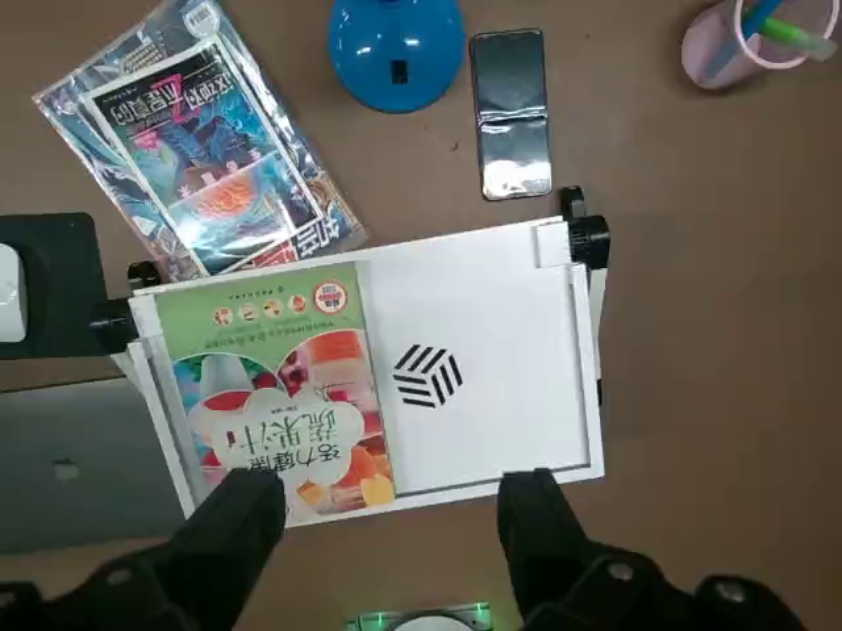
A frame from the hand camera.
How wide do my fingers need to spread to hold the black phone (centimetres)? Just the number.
7.4
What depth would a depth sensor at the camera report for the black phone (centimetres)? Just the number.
52.4
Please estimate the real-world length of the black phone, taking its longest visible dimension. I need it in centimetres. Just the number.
16.6
